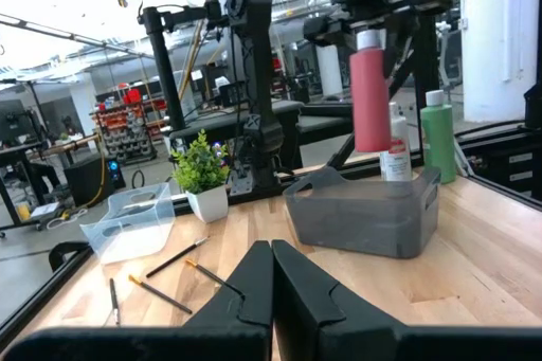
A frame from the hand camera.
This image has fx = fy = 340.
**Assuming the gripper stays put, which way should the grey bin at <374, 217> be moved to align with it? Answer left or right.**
Left.

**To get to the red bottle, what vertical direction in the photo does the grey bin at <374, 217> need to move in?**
Up.

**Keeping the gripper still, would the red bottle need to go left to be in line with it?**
Yep.

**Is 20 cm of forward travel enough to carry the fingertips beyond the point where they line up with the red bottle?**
Nope.

